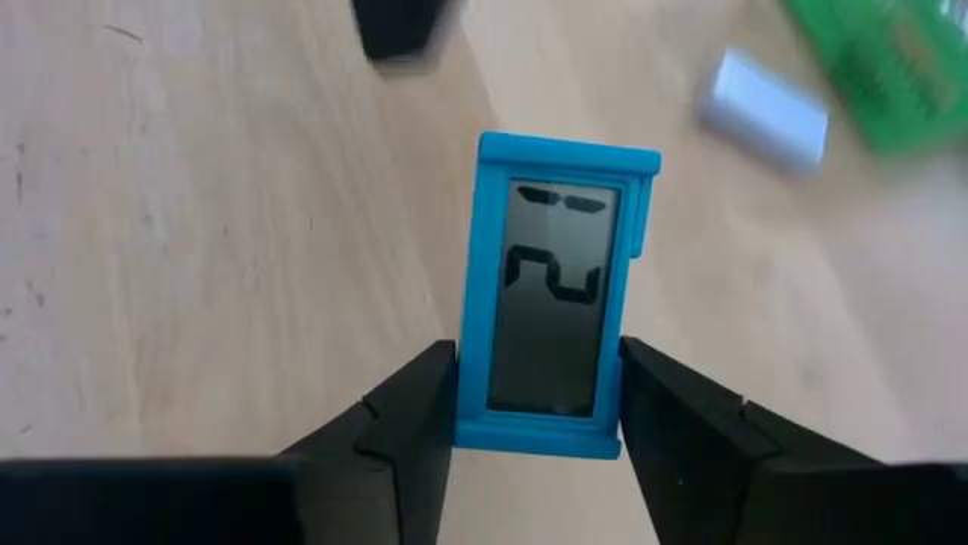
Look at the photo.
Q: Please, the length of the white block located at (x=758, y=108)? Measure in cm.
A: 6.2 centimetres
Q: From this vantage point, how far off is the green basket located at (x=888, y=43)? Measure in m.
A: 0.242 metres
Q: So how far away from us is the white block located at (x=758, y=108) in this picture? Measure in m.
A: 0.228 metres
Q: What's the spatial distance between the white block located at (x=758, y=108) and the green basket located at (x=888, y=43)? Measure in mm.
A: 82 millimetres
